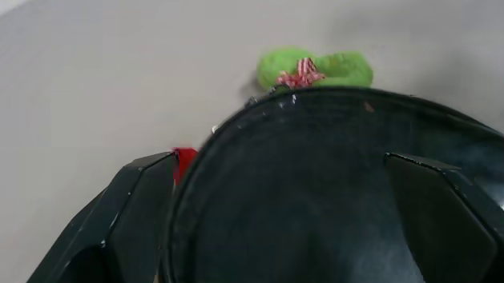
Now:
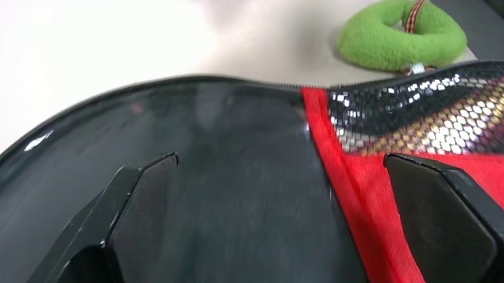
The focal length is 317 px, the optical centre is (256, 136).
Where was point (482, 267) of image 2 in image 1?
on the gripper
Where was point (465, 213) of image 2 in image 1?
on the gripper
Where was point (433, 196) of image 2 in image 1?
on the gripper
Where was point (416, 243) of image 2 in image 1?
on the gripper
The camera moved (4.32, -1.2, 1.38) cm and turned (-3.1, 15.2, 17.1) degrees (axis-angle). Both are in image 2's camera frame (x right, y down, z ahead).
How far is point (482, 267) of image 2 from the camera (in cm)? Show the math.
In image 1: it moves with the camera, so can't triangulate
Estimated depth: about 6.3 cm
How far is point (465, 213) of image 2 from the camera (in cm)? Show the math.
In image 1: it moves with the camera, so can't triangulate
Estimated depth: about 6.7 cm
